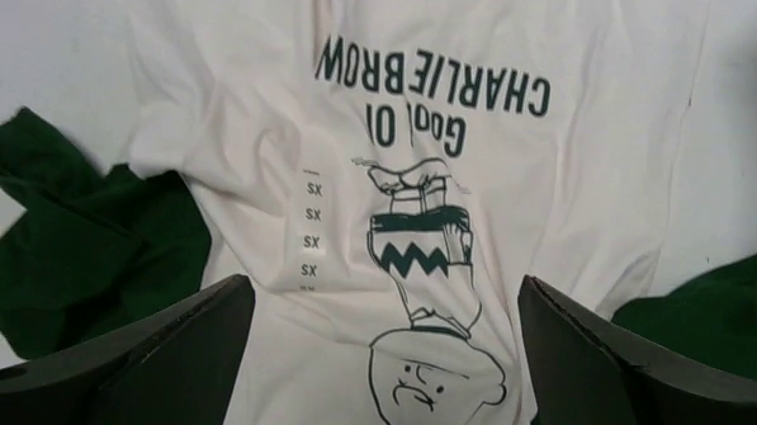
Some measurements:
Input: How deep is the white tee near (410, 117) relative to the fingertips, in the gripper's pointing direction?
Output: 203 mm
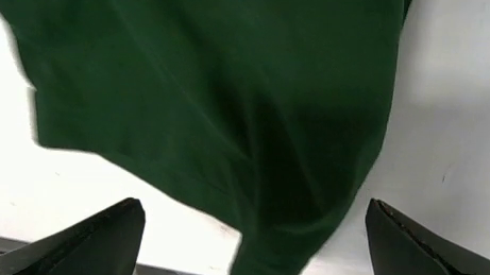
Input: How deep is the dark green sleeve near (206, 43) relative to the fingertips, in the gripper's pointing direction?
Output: 58 mm
